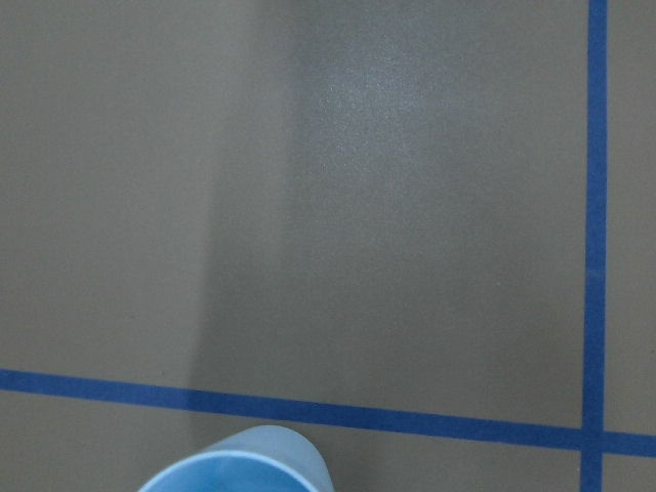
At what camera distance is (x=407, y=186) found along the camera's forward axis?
24.0cm

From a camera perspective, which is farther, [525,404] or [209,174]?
[209,174]

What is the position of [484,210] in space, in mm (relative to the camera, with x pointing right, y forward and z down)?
(78, 237, -17)

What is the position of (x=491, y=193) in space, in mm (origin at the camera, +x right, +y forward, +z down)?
(82, 238, -26)

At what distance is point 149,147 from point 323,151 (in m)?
0.092

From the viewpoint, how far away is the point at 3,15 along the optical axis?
26.4cm

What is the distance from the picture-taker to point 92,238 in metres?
0.244

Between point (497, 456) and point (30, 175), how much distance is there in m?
0.274

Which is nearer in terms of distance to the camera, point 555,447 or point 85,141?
point 555,447

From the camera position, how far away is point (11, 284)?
9.52 inches

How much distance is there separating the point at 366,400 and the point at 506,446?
0.224 feet

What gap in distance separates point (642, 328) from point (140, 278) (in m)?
0.247

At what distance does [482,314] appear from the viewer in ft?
0.754

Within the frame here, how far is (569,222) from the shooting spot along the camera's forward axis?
23.4cm

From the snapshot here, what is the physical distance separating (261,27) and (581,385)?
0.244 metres

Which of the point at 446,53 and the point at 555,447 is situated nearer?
the point at 555,447

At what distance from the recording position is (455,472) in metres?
0.220

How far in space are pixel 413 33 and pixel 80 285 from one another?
0.714 feet

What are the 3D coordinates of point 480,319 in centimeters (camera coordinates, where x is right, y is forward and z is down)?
(7.4, 23.0, 3.6)

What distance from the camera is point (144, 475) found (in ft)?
0.743

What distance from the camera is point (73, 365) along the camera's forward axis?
235 millimetres
